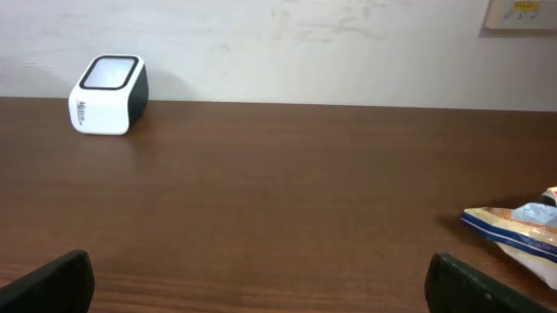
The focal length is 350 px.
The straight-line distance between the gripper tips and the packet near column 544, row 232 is 31.8 cm.
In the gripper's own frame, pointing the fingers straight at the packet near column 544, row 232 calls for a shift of 24.5 cm right and 12.0 cm down.
